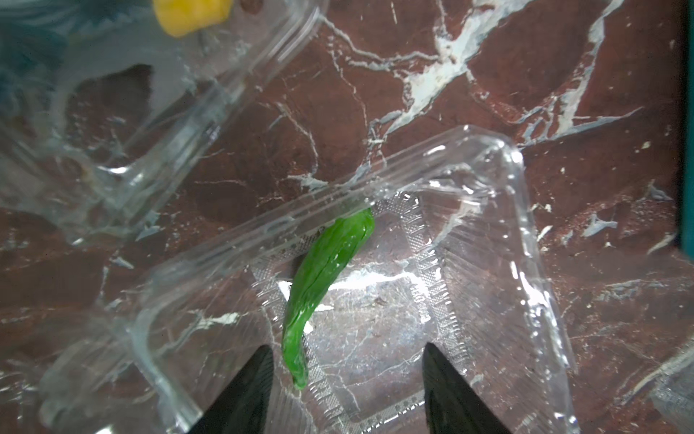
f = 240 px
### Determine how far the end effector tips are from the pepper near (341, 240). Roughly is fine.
5 cm.

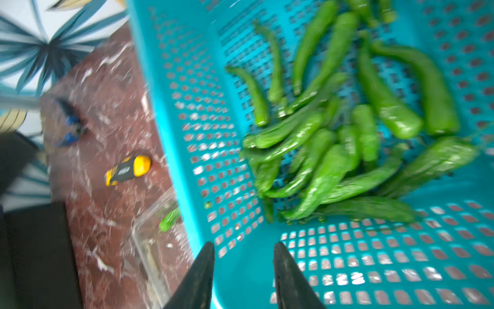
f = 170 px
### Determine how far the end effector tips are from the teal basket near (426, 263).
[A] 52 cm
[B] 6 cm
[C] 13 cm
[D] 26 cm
[C]

